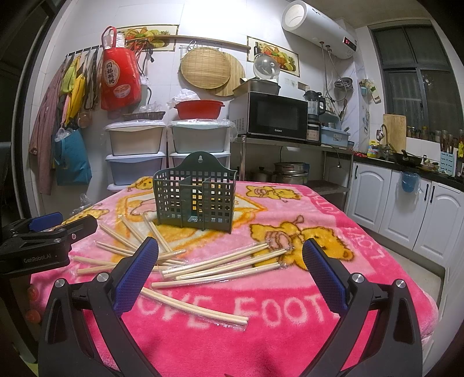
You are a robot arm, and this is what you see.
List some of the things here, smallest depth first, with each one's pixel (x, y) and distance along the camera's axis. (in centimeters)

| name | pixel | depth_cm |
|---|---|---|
| dark green plastic basket | [198, 192] | 36.1 |
| red bag | [121, 84] | 75.2 |
| plastic storage box | [137, 137] | 81.2 |
| plastic storage box | [125, 170] | 83.4 |
| plastic storage box | [191, 136] | 88.4 |
| red plastic basin | [200, 109] | 89.6 |
| plastic storage box | [175, 159] | 92.2 |
| black microwave oven | [258, 115] | 95.9 |
| wooden cutting board | [203, 68] | 106.5 |
| black blender | [316, 102] | 113.4 |
| stainless steel pot | [300, 178] | 116.7 |
| wooden cutting board | [237, 71] | 117.1 |
| stainless steel pot | [284, 168] | 117.8 |
| plastic storage box | [329, 136] | 127.9 |
| stainless steel pot | [261, 175] | 129.6 |

